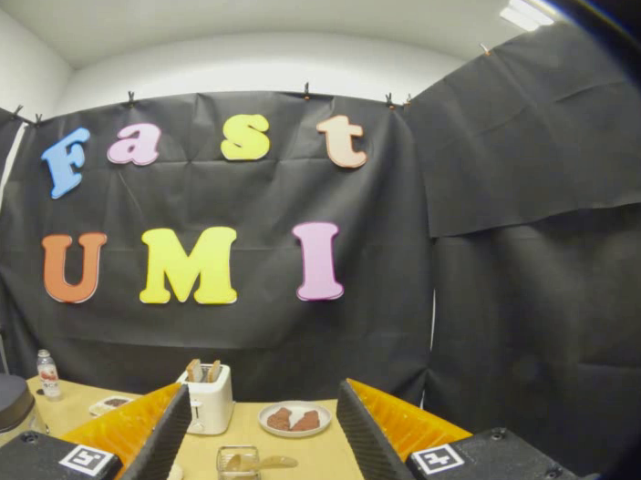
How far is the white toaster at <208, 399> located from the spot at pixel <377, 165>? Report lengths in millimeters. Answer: 1123 mm
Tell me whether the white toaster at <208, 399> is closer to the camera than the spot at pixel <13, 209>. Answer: yes
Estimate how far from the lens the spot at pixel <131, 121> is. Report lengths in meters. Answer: 1.040 m
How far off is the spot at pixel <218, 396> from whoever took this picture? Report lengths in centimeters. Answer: 59.5 cm
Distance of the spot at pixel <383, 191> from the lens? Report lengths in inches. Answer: 46.7 in
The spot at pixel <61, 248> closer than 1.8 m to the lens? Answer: yes
